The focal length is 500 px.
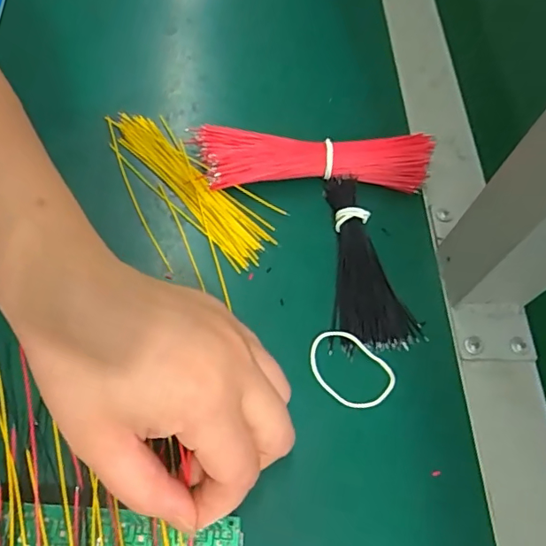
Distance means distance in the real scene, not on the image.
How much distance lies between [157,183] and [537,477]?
0.853ft

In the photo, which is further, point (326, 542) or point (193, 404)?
point (326, 542)

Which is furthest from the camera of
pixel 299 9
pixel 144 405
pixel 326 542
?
pixel 299 9

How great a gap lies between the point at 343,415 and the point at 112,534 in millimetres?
125

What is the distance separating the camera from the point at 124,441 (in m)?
0.176

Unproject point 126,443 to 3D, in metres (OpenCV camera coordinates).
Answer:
(-0.056, 0.064, 0.177)

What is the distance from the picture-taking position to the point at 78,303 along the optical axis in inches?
7.01

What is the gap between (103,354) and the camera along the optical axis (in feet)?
0.551

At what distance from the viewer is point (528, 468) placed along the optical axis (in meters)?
0.252

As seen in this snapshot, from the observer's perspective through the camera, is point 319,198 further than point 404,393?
Yes

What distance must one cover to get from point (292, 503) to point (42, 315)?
145 mm

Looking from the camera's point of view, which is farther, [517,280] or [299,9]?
[299,9]

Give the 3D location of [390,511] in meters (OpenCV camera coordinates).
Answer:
(0.054, 0.113, 0.236)

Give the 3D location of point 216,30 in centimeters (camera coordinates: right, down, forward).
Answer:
(-15.8, -62.5, 133.2)

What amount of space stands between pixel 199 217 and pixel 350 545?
0.642 ft

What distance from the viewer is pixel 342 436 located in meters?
0.250

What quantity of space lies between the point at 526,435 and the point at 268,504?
133mm

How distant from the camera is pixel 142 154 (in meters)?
0.325

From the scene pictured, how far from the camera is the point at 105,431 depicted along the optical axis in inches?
6.76

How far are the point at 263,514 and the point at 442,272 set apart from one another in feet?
0.546

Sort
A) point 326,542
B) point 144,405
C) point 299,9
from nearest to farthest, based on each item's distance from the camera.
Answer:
point 144,405, point 326,542, point 299,9

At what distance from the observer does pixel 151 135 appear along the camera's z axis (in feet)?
1.090

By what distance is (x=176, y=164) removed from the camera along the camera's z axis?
320mm
